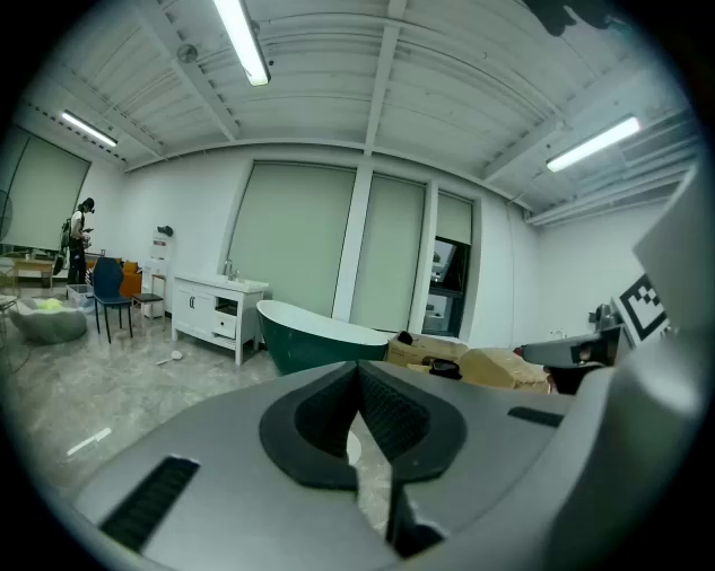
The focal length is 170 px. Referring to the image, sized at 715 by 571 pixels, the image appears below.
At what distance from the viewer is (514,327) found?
2.146 m

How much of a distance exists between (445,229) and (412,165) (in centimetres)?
100.4

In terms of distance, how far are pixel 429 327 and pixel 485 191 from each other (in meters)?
2.282

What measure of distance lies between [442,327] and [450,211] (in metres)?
1.758

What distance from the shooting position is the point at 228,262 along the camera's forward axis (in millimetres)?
1807

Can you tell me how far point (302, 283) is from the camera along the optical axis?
2034mm

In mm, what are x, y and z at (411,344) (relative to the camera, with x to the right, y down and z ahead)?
(482, 530, 1434)

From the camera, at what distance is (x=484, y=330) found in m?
2.079

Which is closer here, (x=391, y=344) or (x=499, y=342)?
(x=391, y=344)

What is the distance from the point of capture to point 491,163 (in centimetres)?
161.5

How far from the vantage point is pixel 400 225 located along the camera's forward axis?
7.000 feet

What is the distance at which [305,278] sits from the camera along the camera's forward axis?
203.6 centimetres

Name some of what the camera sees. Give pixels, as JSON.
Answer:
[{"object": "pale mat", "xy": [356, 448]}]

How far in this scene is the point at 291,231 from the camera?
200.6cm

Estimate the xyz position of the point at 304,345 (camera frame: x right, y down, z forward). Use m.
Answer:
(-0.409, 0.468, 1.244)

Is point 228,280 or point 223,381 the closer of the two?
point 223,381

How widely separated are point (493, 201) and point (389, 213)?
172.4cm

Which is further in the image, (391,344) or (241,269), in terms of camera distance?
(241,269)
